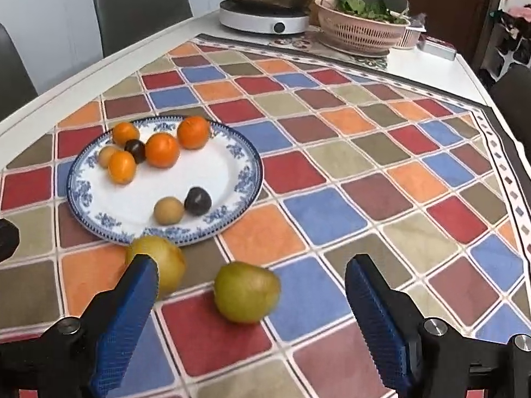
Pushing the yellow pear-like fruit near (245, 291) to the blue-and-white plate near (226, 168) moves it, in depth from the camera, farther
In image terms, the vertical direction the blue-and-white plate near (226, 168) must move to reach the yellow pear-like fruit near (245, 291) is down.
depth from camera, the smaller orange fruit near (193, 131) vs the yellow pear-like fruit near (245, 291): farther
